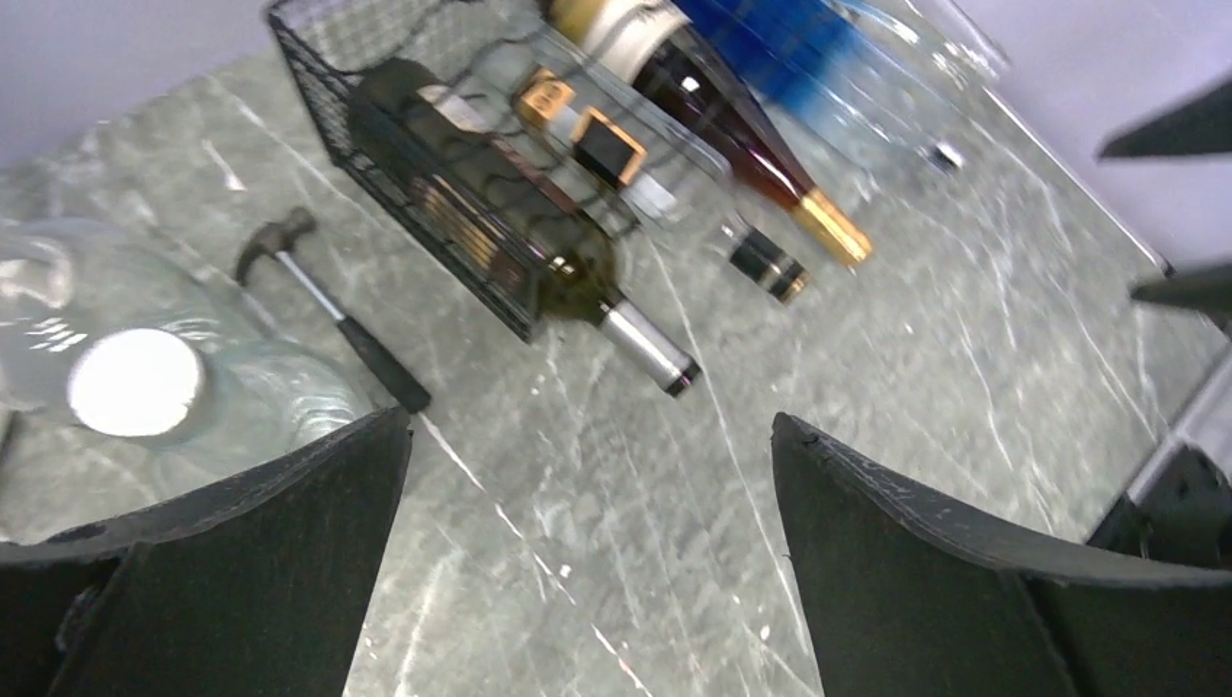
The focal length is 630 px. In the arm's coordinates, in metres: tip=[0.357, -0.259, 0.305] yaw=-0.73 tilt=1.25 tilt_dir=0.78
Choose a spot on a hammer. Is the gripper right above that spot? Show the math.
Hammer: pixel (270, 243)
Where the gripper would land: (525, 527)
Error right in the picture ≈ -0.183 m
Error up in the picture ≈ 0.179 m
Picture right, in the arm's axes = (cos(yaw), sin(yaw)) = (cos(-0.73), sin(-0.73)) = (0.745, -0.667)
Picture up, in the arm's axes = (-sin(yaw), cos(yaw)) = (0.667, 0.745)
Move = error right × picture right + error up × picture up = -0.183 × (0.745, -0.667) + 0.179 × (0.667, 0.745) = (-0.017, 0.255) m
Target = tip + move = (0.357, -0.259) + (-0.017, 0.255) = (0.340, -0.004) m
Length of the move = √((-0.017)² + 0.255²) = 0.256 m
Lined up (within 0.02 m)? 0.256 ≥ 0.02, so no
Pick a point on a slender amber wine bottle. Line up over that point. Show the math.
Slender amber wine bottle: pixel (578, 294)
Where the gripper would land: (525, 527)
Error right in the picture ≈ 0.022 m
Error up in the picture ≈ 0.139 m
Picture right, in the arm's axes = (cos(yaw), sin(yaw)) = (cos(-0.73), sin(-0.73)) = (0.745, -0.667)
Picture up, in the arm's axes = (-sin(yaw), cos(yaw)) = (0.667, 0.745)
Move = error right × picture right + error up × picture up = 0.022 × (0.745, -0.667) + 0.139 × (0.667, 0.745) = (0.109, 0.089) m
Target = tip + move = (0.357, -0.259) + (0.109, 0.089) = (0.466, -0.170) m
Length of the move = √(0.109² + 0.089²) = 0.141 m
Already lined up (within 0.02 m)? 0.141 ≥ 0.02, so no
